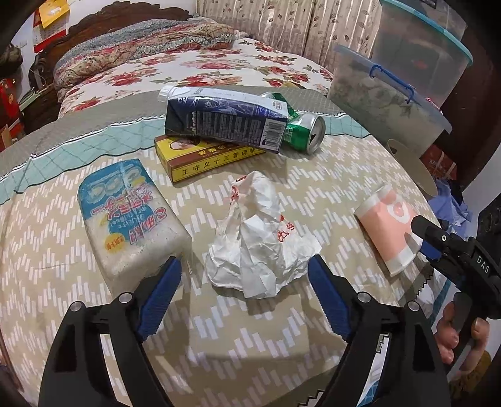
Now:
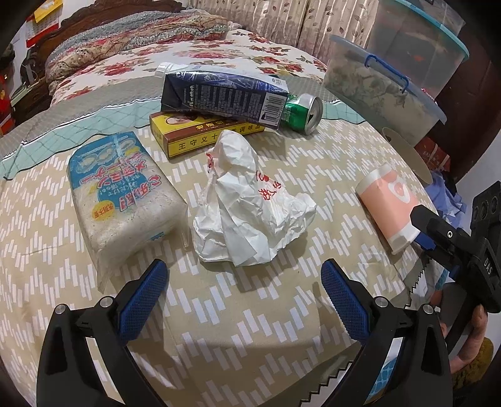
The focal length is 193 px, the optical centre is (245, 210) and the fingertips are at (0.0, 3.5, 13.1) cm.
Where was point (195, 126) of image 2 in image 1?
[197, 151]
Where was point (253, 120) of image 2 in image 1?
[253, 145]
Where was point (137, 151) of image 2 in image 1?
[143, 181]
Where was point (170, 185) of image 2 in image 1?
[175, 218]
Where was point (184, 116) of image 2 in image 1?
[188, 140]
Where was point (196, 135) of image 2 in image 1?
[199, 161]
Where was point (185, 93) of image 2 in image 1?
[188, 119]
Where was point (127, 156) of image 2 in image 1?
[134, 186]
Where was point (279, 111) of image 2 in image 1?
[279, 136]
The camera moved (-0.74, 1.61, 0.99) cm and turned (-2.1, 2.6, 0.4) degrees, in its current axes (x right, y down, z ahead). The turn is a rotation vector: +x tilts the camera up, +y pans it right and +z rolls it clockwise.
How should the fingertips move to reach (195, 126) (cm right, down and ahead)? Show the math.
In image 1: (197, 151)
Lens distortion: too large to triangulate
Depth by eye ≈ 16.4 cm
Right of the camera ≈ -4.8 cm
Down from the camera ≈ -7.9 cm
From the fingertips = (right, down, depth) − fingertips = (-4.8, -7.9, 16.4) − (0.0, 3.5, 13.1) = (-4.8, -11.4, 3.3) cm
Between the fingers? no
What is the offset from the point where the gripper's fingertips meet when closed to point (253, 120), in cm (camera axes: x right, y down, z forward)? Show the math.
In image 1: (253, 145)
Lens distortion: too large to triangulate
Depth by eye ≈ 17.1 cm
Right of the camera ≈ 0.7 cm
Down from the camera ≈ -8.7 cm
From the fingertips = (right, down, depth) − fingertips = (0.7, -8.7, 17.1) − (0.0, 3.5, 13.1) = (0.7, -12.2, 4.0) cm
Between the fingers? no
